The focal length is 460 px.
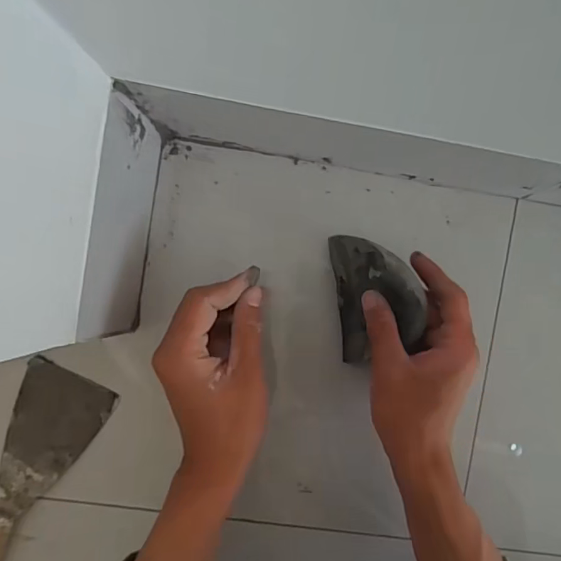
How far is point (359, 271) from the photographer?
34.3cm

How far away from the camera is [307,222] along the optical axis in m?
0.382

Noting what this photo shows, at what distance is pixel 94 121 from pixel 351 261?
0.187 m

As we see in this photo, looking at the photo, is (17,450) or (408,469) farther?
(17,450)

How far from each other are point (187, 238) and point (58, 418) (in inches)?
6.81

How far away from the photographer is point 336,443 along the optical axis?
1.237 ft

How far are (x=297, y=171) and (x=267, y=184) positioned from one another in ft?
0.086

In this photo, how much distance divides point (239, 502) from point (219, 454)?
0.116 m

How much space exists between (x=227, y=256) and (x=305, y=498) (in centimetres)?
21.3

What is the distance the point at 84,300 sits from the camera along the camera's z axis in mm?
289

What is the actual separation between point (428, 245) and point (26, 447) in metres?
0.359

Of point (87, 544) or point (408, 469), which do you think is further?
point (87, 544)

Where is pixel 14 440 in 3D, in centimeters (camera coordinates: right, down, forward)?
(-20.2, 12.6, 38.3)

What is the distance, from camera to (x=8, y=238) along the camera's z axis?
0.933ft

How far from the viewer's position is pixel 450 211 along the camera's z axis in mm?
368

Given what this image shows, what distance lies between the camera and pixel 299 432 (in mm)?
384

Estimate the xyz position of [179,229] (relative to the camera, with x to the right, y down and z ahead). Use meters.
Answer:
(-0.076, -0.040, 0.385)

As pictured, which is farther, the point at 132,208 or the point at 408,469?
the point at 132,208

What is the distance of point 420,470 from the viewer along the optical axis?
0.287 m

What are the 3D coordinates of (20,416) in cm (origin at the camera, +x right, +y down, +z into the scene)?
(-19.8, 10.7, 38.3)

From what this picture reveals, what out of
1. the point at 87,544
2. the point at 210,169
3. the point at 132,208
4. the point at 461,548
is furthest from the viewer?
the point at 87,544

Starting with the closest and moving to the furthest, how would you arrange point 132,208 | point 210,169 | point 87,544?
point 132,208, point 210,169, point 87,544

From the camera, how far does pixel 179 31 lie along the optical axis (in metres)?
0.475
